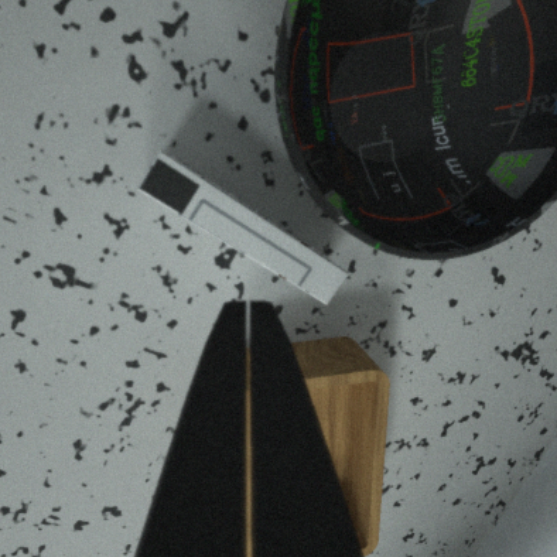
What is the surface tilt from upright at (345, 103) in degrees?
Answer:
90
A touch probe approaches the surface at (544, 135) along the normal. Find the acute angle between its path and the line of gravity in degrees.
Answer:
66
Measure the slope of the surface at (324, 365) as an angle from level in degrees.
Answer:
90
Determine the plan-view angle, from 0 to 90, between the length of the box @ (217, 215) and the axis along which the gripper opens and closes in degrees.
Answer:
34
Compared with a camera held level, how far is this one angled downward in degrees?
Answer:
67
